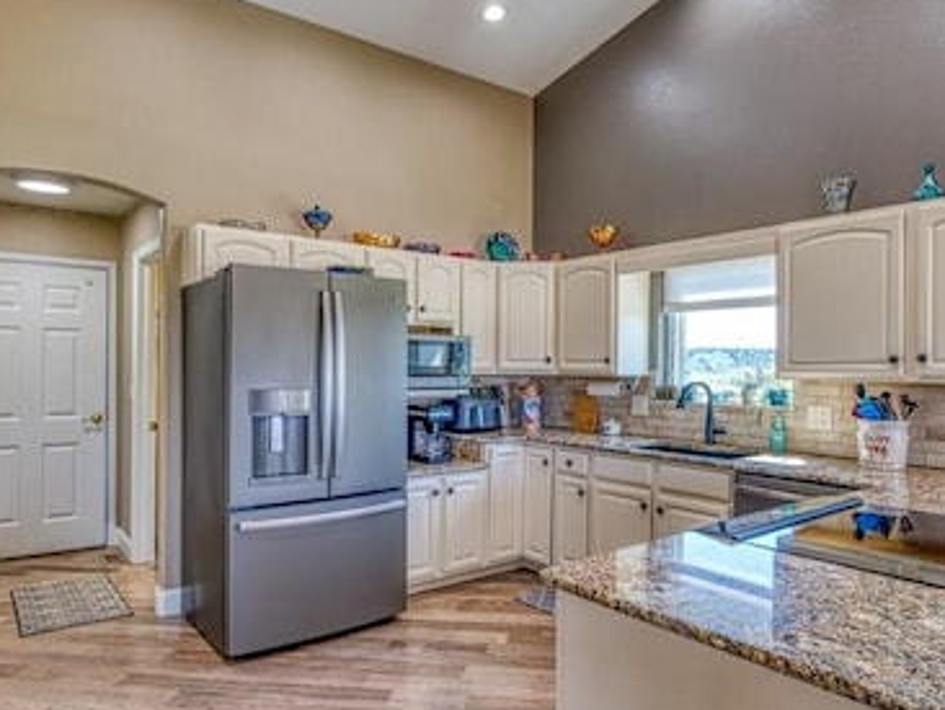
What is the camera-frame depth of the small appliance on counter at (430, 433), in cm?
424.6
